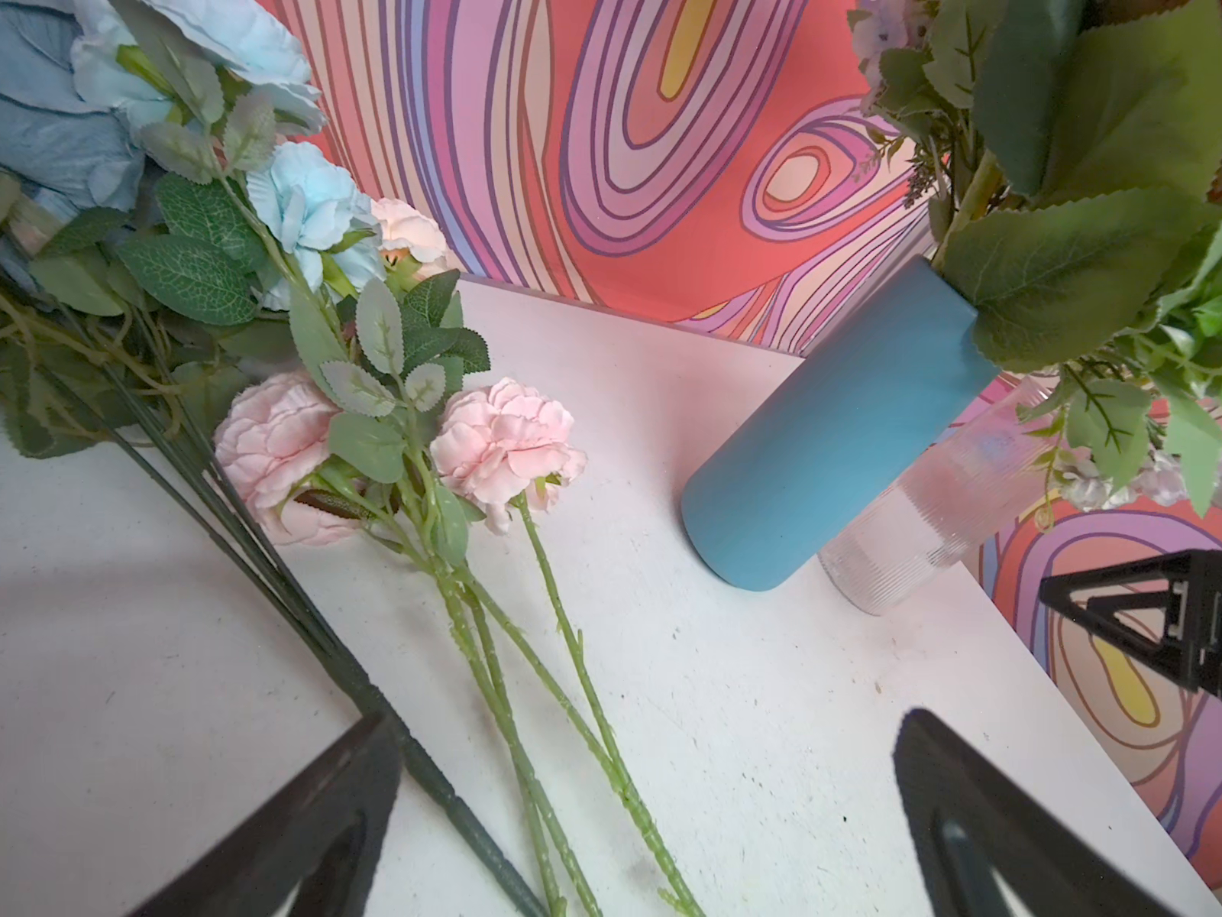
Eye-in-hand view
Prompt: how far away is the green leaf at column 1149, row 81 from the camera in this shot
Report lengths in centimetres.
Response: 15.5 centimetres, roughly.

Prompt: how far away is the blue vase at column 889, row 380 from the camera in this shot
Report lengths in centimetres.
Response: 26.8 centimetres, roughly.

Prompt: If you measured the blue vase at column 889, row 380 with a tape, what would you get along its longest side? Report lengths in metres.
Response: Somewhere around 0.207 metres.

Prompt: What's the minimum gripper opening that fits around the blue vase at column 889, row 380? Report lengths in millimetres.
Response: That'd be about 84 millimetres.

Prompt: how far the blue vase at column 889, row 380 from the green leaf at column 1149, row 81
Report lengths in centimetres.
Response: Just about 13.6 centimetres.

